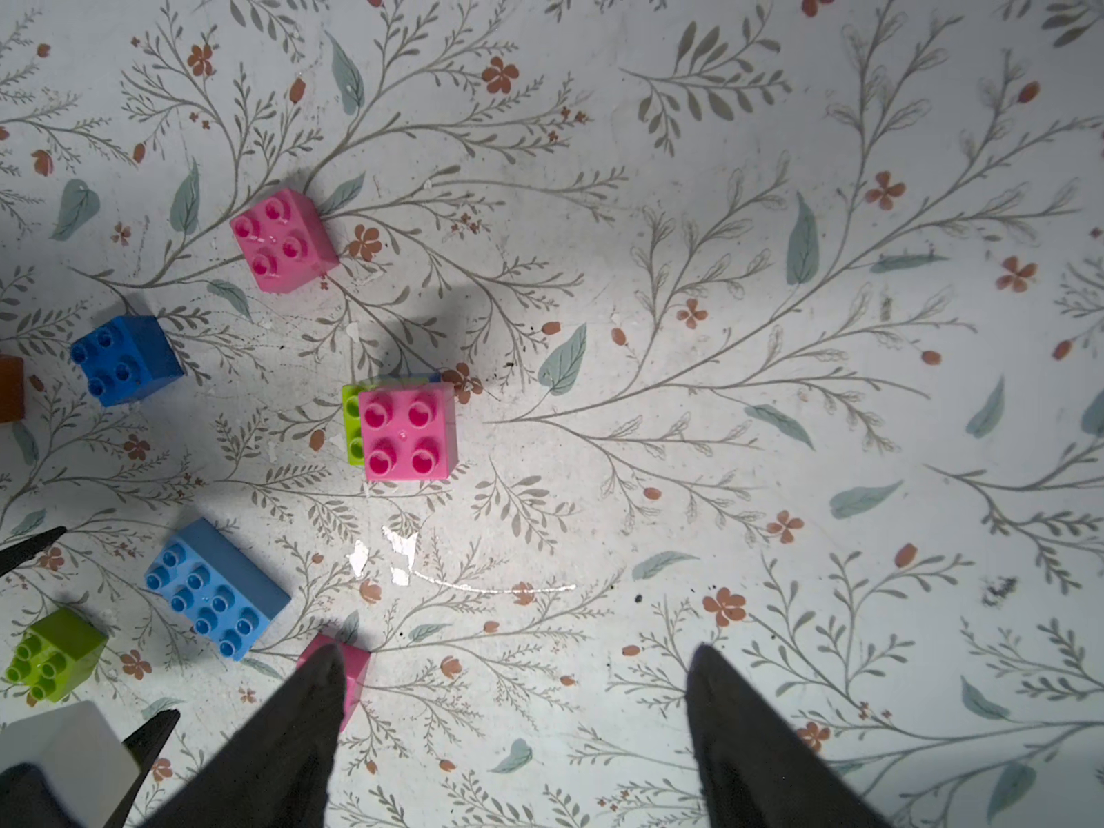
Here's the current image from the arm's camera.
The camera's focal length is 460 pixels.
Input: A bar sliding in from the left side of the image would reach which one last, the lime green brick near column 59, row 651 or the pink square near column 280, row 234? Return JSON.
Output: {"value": "the pink square"}
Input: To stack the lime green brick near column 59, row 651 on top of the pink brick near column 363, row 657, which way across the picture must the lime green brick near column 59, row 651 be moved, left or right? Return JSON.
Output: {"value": "right"}
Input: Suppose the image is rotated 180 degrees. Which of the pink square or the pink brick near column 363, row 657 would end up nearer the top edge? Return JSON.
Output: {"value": "the pink brick"}
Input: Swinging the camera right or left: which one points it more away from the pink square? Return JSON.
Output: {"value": "right"}
